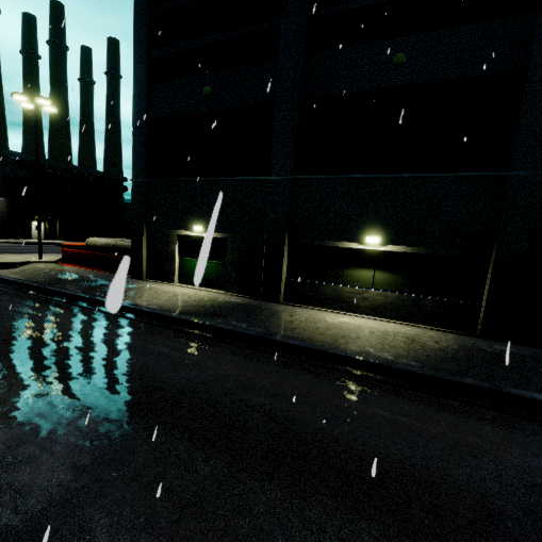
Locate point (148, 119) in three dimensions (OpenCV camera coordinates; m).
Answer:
(-6.06, -7.37, 17.18)

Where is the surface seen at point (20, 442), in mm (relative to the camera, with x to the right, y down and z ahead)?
(-3188, 2196, 4048)

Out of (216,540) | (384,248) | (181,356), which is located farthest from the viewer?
(384,248)

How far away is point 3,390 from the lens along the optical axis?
5.30m

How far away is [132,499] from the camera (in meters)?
3.32

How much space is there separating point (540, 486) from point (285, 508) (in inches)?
130

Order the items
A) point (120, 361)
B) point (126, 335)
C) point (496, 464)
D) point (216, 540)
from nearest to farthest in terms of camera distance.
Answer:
point (216, 540) → point (496, 464) → point (120, 361) → point (126, 335)

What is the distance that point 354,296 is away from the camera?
13.1m

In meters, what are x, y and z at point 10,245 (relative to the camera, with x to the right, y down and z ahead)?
(-28.08, -2.62, 35.76)

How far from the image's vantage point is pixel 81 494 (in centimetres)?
332

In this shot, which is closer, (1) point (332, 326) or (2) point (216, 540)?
(2) point (216, 540)

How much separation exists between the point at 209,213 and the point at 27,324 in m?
8.92

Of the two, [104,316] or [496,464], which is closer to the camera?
[496,464]

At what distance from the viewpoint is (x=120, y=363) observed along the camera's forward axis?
22.4 feet

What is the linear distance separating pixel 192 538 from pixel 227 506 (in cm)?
50

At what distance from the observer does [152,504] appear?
3.30m

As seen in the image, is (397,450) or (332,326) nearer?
(397,450)

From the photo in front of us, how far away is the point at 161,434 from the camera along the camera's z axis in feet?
14.8

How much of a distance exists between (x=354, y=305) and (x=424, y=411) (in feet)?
24.0

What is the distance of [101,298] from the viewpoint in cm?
1161

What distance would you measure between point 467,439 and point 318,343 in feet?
17.3

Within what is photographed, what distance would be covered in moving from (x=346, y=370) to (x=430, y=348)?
12.8ft

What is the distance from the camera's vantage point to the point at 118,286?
69cm
